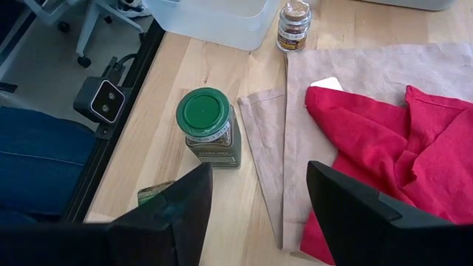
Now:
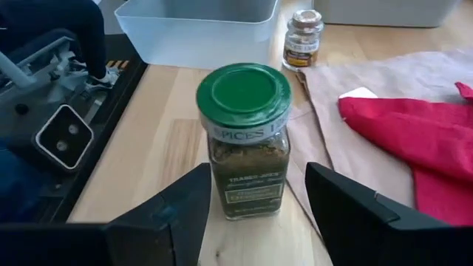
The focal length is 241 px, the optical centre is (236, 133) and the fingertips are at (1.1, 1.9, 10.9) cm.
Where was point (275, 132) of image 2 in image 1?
[221, 134]
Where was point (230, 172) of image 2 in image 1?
[198, 150]
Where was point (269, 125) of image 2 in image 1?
[216, 133]
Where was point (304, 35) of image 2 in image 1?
[292, 26]
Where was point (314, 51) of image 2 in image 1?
[301, 38]
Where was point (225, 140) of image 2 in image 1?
[192, 139]
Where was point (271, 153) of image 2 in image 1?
[220, 144]
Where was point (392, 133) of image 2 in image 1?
[333, 125]
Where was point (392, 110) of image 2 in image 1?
[343, 104]
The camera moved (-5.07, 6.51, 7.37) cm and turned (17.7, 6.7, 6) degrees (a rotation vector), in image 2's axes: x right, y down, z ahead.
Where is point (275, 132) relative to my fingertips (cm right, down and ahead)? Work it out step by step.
Same point in image 1: (221, 134)
Lens distortion: small
Without the rotation = (221, 134) rotated by (-17.7, -6.7, -6) degrees = (195, 215)
Disparity in y = 215 - 132 = 83 px
Pixels from centre = 215 - 133 = 82 px
Depth = (focal length · move down - pixels from centre · move ahead) / disparity = (241 · 6.51 - 82 · 7.37) / 83 = (1568.91 - 604.34) / 83 = 964.57 / 83 = 11.6 cm
Right of the camera = (x - centre x) · depth / focal length = (275 - 236) · 11.6 / 241 = 1.9 cm
Down from the camera = (y - centre y) · depth / focal length = (132 - 133) · 11.6 / 241 = 0.0 cm
From the fingertips = (right, down, depth) - fingertips = (1.9, 0.0, 11.6) - (1.1, 1.9, 10.9) = (0.8, -1.9, 0.7) cm
Would the fingertips close on that exact spot? maybe
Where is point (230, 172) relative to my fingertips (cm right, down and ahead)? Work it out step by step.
Same point in image 1: (198, 150)
Lens distortion: small
Without the rotation = (198, 150) rotated by (-17.7, -6.7, -6) degrees = (170, 237)
Disparity in y = 237 - 172 = 65 px
Pixels from centre = 237 - 133 = 104 px
Depth = (focal length · move down - pixels from centre · move ahead) / disparity = (241 · 6.51 - 104 · 7.37) / 65 = (1568.91 - 766.48) / 65 = 802.43 / 65 = 12.3 cm
Right of the camera = (x - centre x) · depth / focal length = (230 - 236) · 12.3 / 241 = -0.3 cm
Down from the camera = (y - centre y) · depth / focal length = (172 - 133) · 12.3 / 241 = 2.0 cm
From the fingertips = (right, down, depth) - fingertips = (-0.3, 2.0, 12.3) - (1.1, 1.9, 10.9) = (-1.4, 0.1, 1.4) cm
Would the fingertips close on that exact spot? maybe
